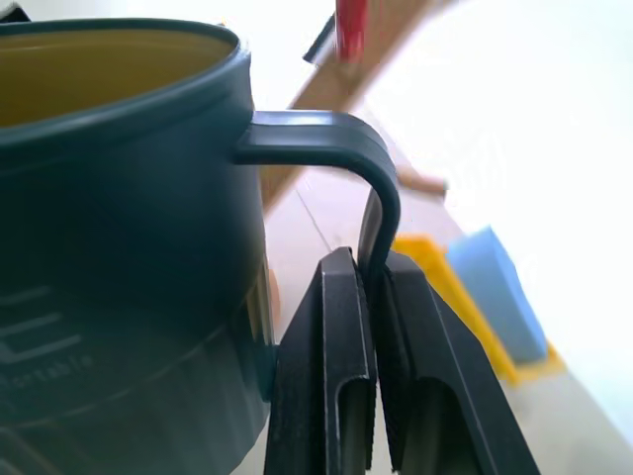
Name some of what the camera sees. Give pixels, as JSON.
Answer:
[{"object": "mug", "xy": [120, 219]}]

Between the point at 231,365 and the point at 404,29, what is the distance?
0.432 feet

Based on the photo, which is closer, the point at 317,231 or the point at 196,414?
the point at 196,414

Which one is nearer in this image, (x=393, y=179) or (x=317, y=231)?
(x=393, y=179)

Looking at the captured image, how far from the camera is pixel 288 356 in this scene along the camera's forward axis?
0.065 metres

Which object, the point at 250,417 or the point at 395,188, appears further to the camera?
the point at 250,417

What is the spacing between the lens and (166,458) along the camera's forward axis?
8.8 centimetres

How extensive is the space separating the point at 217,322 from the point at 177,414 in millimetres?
23

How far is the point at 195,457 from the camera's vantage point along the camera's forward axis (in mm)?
94

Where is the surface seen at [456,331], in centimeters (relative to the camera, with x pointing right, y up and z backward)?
(2.4, -1.6, -6.5)

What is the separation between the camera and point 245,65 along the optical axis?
66mm

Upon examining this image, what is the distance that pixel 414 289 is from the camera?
2.77 inches

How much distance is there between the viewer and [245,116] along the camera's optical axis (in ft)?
0.221

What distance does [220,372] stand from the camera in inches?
3.36

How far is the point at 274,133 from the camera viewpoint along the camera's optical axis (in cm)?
6.7

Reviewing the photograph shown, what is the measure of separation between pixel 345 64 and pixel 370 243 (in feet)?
0.350

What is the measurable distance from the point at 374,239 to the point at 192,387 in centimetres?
4.8

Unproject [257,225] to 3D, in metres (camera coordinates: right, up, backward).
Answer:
(-0.011, 0.003, -0.082)
